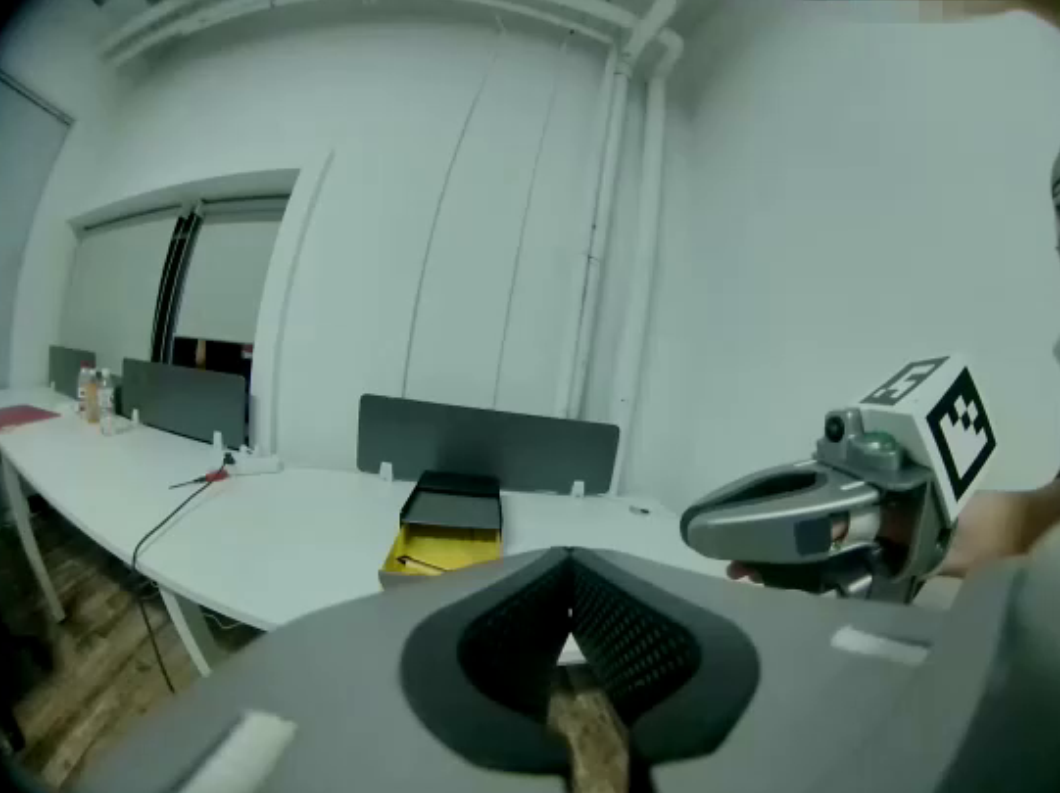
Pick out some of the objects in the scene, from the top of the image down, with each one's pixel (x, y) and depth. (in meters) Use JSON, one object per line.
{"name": "gray desk divider", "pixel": [524, 453], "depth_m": 0.900}
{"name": "yellow and black box", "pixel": [449, 523], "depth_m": 0.536}

